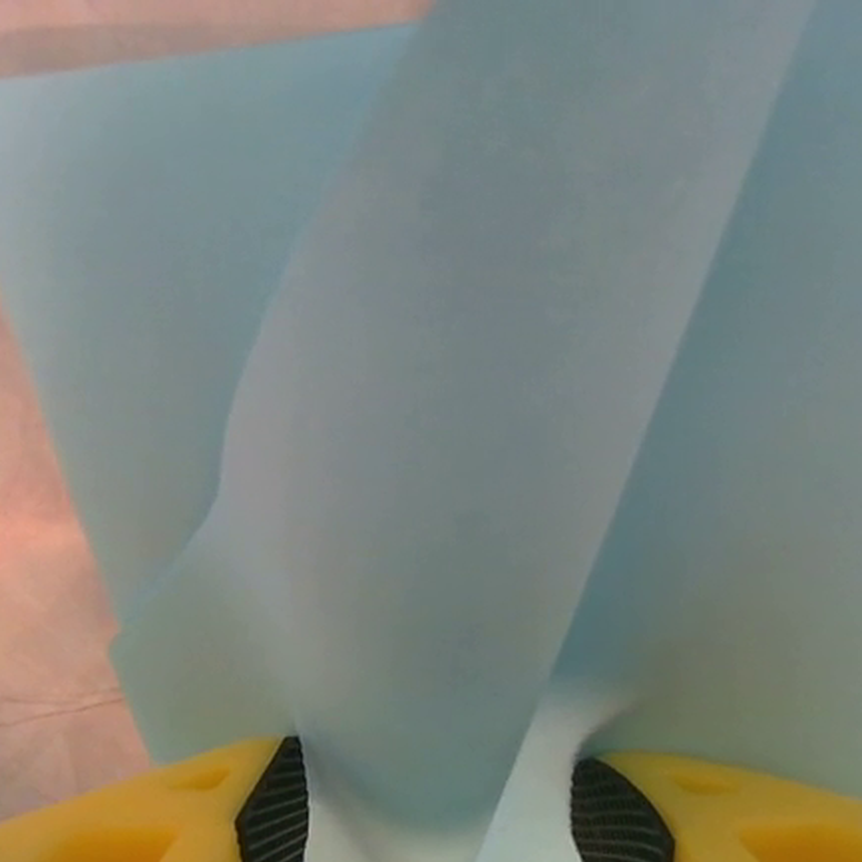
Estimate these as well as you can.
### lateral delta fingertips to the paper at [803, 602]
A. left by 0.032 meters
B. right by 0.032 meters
B

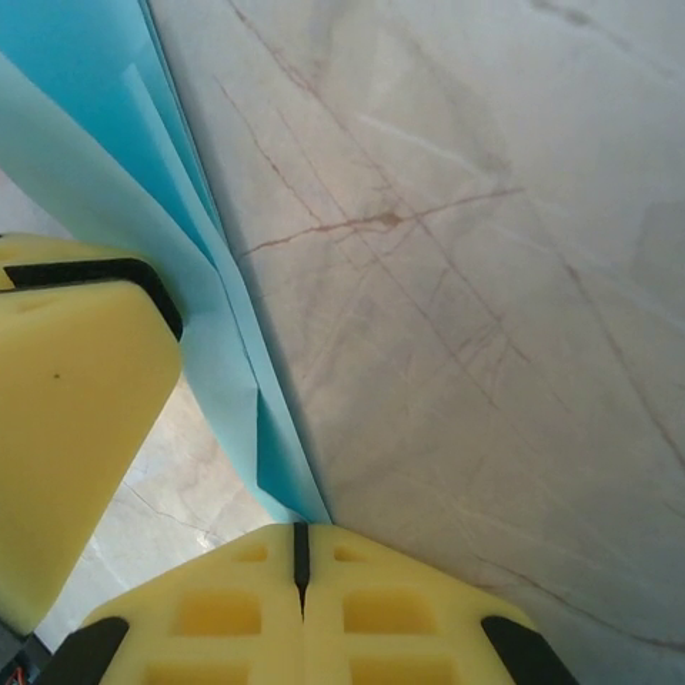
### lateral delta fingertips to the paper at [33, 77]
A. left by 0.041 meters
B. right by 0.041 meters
A

